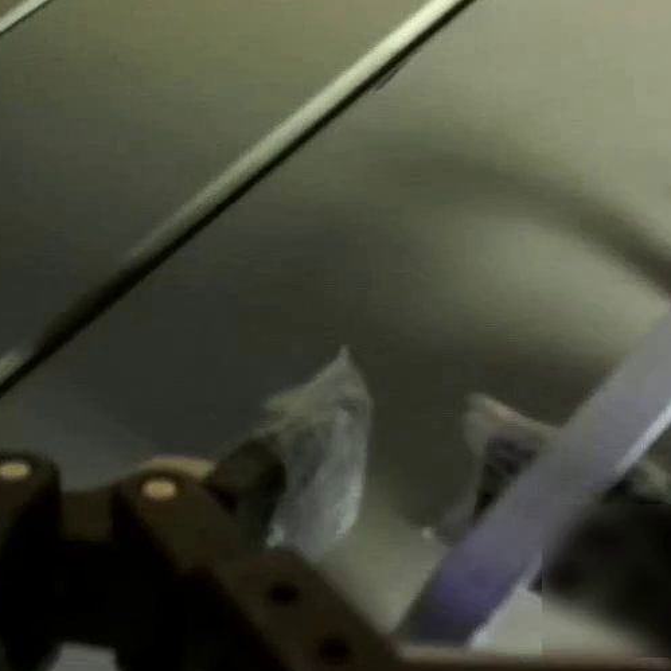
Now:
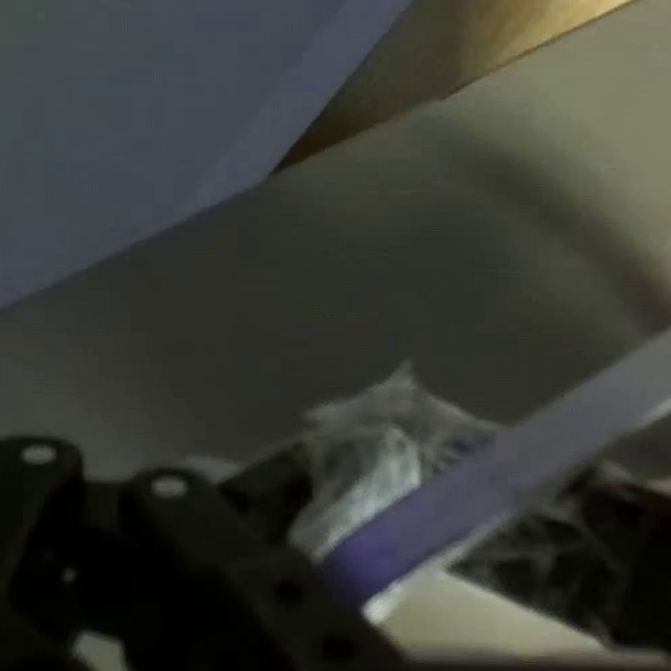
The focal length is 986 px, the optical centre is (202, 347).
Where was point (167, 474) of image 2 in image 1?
on the gripper
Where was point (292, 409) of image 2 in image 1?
moved
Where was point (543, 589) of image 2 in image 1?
on the gripper
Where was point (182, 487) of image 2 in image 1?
on the gripper
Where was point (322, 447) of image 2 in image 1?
on the gripper
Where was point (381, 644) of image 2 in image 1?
on the gripper
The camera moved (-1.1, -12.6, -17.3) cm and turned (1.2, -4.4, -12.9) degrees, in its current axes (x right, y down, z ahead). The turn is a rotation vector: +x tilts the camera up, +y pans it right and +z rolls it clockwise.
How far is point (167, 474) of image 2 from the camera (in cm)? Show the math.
Same point in image 1: it moves with the camera, so can't triangulate
Depth by eye: about 12.5 cm
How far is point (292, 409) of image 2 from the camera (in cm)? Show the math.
Same point in image 1: it moved, so can't triangulate
Depth by eye: about 19.6 cm
